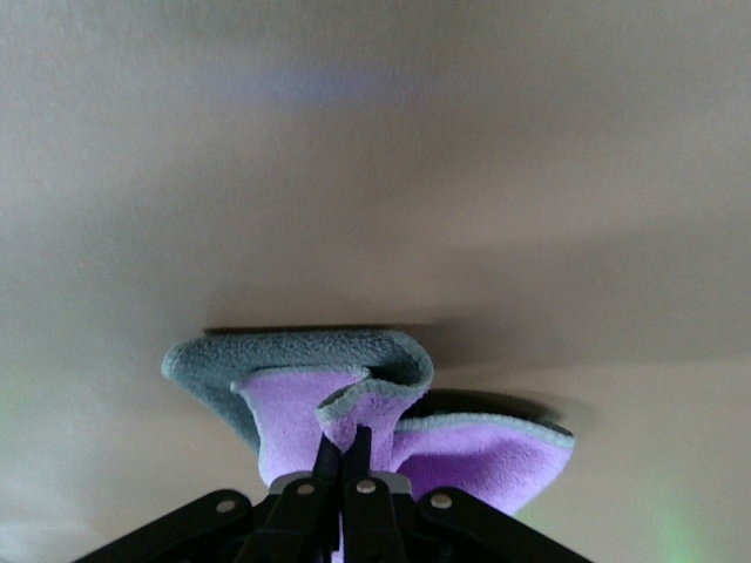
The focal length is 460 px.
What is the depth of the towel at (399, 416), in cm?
18.4
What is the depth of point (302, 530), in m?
0.097
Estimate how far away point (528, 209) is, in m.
0.120
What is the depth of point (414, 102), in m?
0.106
